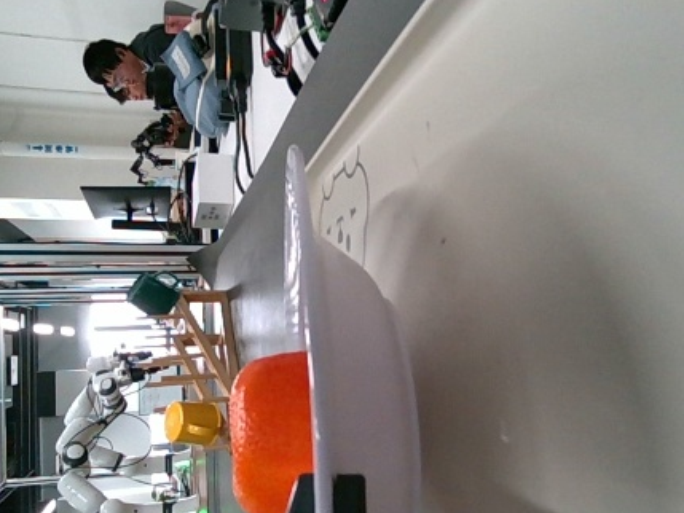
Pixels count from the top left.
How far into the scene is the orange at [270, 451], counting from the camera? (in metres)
0.203 metres, roughly.
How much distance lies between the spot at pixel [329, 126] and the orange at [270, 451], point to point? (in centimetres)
They're about 26.4 centimetres apart.
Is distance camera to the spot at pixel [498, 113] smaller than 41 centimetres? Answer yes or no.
Yes
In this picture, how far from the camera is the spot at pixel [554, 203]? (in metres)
Around 0.163 metres.
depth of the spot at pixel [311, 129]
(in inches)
The depth is 18.7 inches.
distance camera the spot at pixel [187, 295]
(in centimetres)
Depth: 114.4 centimetres.
